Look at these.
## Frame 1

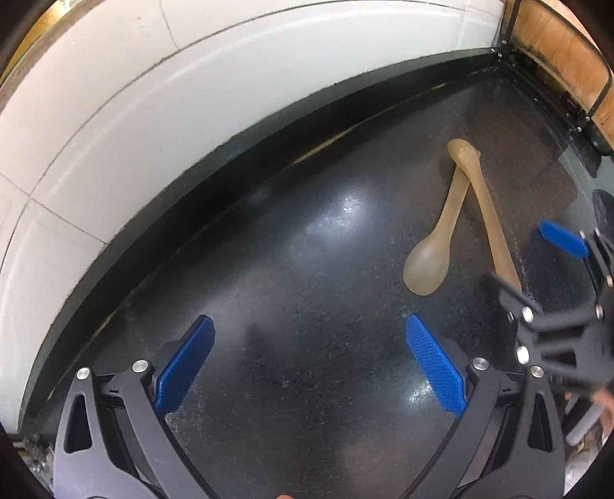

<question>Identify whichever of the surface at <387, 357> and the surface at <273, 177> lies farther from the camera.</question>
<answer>The surface at <273, 177></answer>
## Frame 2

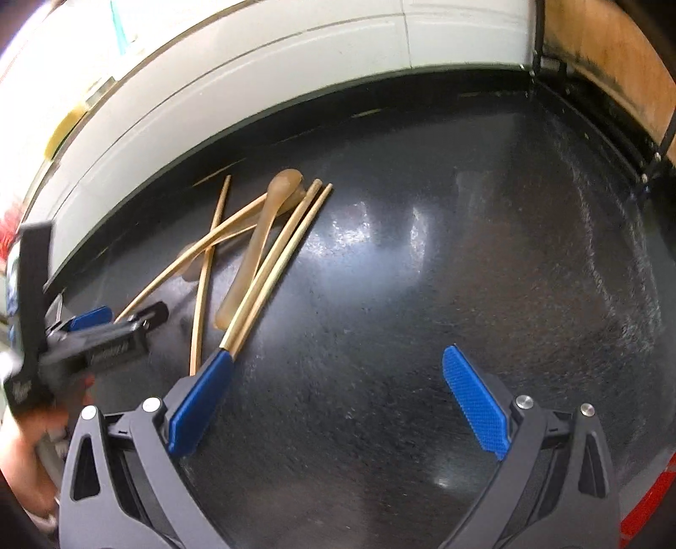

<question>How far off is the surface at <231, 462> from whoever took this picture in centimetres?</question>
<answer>Approx. 14.1 centimeters</answer>
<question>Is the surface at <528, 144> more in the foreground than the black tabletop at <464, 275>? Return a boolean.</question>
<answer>False</answer>
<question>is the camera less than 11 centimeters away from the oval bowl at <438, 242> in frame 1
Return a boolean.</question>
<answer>False</answer>
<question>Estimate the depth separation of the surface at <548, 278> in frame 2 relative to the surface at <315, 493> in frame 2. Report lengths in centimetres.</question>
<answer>Approx. 2.4 centimeters</answer>
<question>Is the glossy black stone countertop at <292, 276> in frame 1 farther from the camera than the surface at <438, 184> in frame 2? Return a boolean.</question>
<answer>False</answer>
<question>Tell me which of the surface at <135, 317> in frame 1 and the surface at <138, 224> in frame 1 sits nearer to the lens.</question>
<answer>The surface at <138, 224> in frame 1</answer>
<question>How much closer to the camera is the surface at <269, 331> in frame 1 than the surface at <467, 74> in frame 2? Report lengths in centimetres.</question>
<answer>8.3 centimeters</answer>
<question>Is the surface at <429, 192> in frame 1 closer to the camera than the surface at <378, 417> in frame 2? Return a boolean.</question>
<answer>False</answer>
